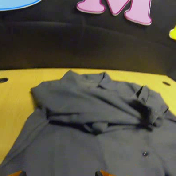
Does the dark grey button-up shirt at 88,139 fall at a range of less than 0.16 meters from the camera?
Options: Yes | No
No
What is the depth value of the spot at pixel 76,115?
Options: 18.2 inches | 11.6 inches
11.6 inches
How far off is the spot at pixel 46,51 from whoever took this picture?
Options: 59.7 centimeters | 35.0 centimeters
59.7 centimeters
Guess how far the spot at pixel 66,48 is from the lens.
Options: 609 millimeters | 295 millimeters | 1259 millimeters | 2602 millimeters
609 millimeters
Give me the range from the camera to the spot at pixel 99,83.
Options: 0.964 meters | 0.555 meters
0.555 meters
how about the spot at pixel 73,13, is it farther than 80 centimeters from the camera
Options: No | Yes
No
